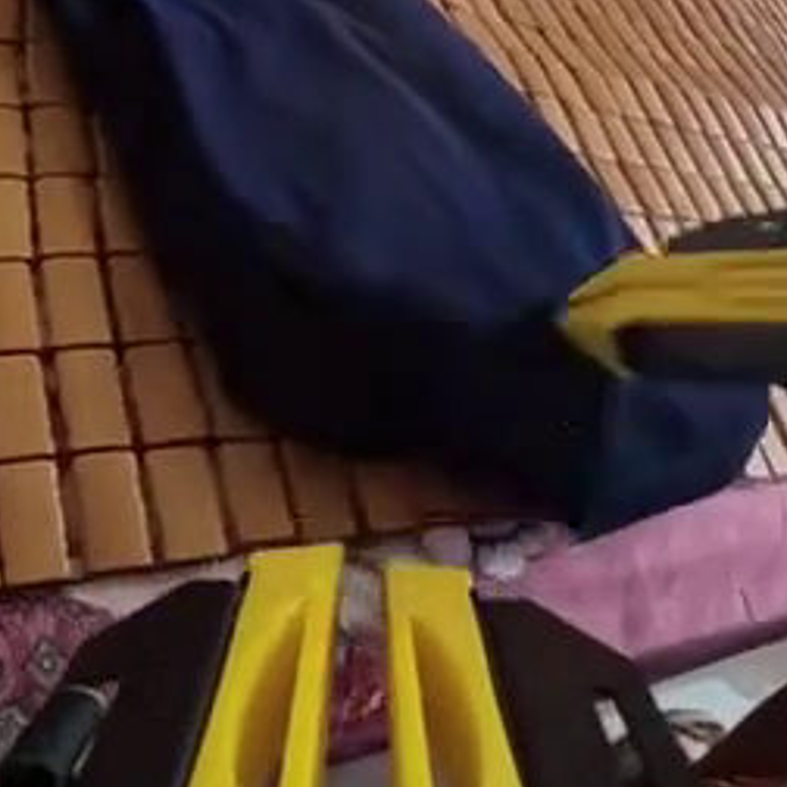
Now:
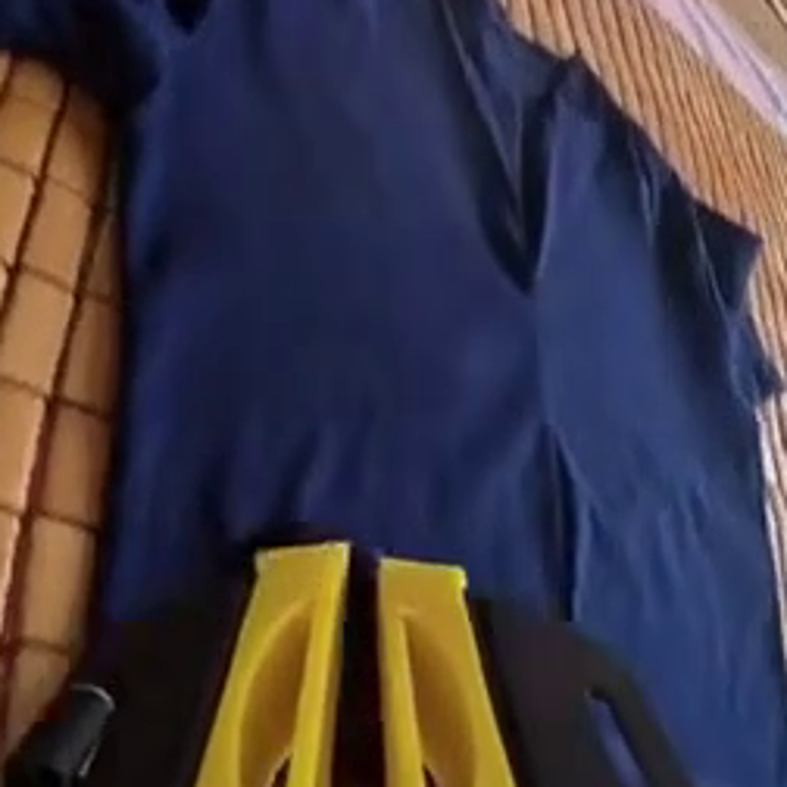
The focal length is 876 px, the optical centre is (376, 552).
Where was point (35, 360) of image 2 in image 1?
out of view
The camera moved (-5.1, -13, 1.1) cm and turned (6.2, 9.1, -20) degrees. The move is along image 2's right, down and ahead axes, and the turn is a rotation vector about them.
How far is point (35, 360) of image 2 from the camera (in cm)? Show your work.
Match in image 1: out of view, so can't triangulate
Estimated depth ≈ 22.7 cm
